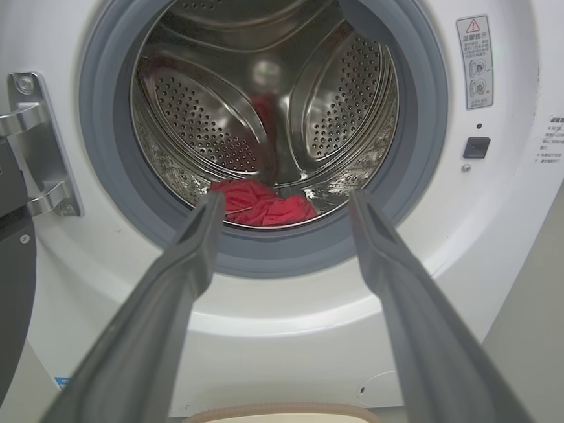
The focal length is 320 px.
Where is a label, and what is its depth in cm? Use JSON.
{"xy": [471, 26], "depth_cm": 26.2}
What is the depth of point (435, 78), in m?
0.280
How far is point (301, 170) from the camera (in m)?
0.778
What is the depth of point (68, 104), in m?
0.272
